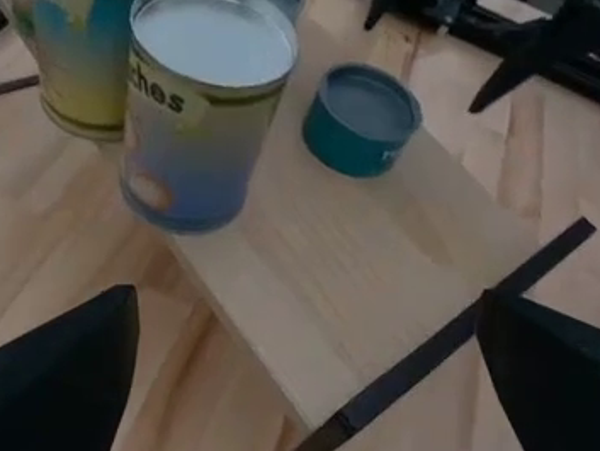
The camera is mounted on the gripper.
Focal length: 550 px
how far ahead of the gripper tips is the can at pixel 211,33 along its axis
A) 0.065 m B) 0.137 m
B

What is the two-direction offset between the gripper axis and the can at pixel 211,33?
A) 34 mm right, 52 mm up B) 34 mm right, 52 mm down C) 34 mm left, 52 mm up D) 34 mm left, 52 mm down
C

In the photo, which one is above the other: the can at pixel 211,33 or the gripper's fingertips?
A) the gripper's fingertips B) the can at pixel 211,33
B

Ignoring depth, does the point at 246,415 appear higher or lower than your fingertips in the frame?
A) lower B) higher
A

